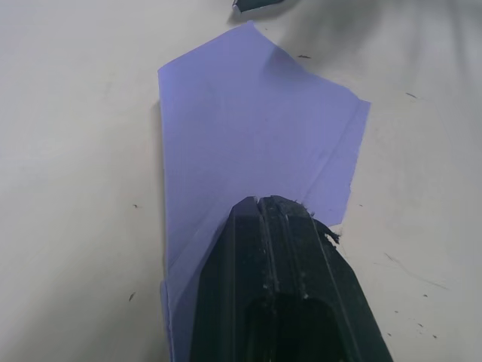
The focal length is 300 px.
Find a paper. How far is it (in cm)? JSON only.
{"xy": [254, 126], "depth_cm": 11.7}
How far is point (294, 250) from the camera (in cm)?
6.4
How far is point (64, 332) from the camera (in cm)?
8.7
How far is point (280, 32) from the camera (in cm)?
16.4
